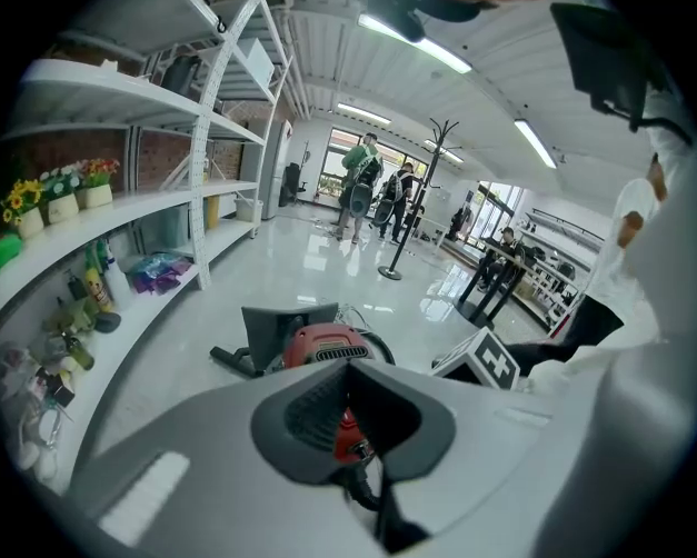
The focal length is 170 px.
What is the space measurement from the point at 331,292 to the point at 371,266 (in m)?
0.82

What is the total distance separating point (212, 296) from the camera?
0.85m

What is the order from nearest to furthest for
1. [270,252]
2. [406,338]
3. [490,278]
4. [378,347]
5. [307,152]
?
[378,347], [406,338], [270,252], [490,278], [307,152]

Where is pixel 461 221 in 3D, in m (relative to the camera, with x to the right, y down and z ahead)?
(3.697, -1.890, 4.756)

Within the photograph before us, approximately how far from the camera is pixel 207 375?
0.49 metres

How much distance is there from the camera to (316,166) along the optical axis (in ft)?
13.82

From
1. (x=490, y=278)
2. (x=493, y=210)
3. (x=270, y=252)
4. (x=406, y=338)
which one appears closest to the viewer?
(x=406, y=338)

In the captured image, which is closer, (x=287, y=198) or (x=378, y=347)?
(x=378, y=347)

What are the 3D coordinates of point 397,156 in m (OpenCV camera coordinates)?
(1.430, -3.624, 4.231)

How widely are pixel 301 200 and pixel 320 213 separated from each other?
4.099 feet

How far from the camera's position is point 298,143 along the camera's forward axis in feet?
12.57

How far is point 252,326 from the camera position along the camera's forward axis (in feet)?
1.34

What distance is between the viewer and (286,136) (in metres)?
1.89

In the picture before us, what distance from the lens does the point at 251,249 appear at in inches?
57.77

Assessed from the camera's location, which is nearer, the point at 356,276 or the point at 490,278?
the point at 356,276

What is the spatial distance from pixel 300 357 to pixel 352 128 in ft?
18.16

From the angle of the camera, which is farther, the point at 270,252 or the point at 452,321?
the point at 270,252

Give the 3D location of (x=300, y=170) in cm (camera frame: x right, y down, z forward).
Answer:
(-129.4, -295.1, 404.3)

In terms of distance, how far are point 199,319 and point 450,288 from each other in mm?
2536

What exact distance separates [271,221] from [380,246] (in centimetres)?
179.8

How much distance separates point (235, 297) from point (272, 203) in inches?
77.11

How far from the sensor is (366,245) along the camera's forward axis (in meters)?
2.61

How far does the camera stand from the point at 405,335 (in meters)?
1.04
